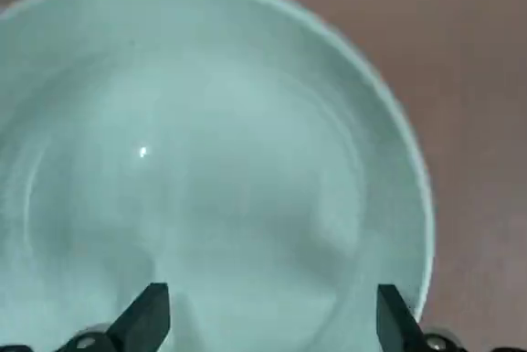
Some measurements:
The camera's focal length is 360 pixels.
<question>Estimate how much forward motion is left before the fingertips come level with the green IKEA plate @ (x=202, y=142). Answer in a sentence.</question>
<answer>Looking down the gripper's axis, the fingertips are behind the green IKEA plate @ (x=202, y=142) by 0.009 metres.</answer>
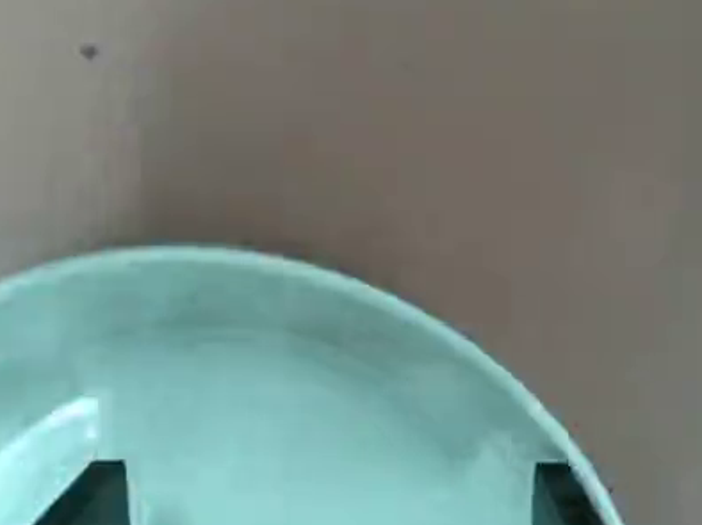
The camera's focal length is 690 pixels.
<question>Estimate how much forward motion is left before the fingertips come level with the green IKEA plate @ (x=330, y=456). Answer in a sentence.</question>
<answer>Looking down the gripper's axis, the fingertips are behind the green IKEA plate @ (x=330, y=456) by 0.011 metres.</answer>
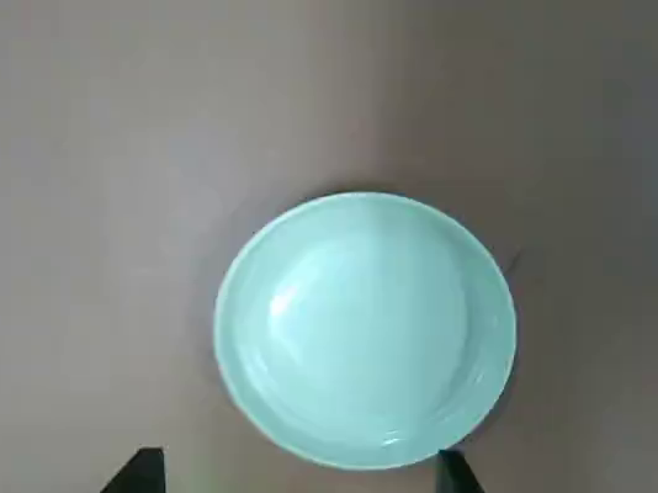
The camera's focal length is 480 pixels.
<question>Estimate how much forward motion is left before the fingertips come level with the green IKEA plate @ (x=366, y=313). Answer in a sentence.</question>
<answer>Looking down the gripper's axis, the fingertips are behind the green IKEA plate @ (x=366, y=313) by 0.177 metres.</answer>
